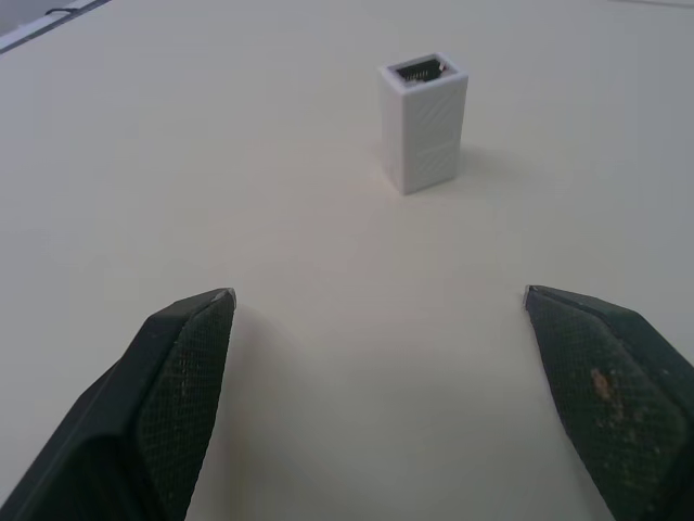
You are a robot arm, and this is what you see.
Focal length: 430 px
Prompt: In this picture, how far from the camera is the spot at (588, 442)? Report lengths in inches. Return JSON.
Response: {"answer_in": 2.9}

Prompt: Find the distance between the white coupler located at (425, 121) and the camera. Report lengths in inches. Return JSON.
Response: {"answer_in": 4.6}

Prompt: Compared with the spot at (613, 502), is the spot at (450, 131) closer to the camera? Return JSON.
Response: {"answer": false}

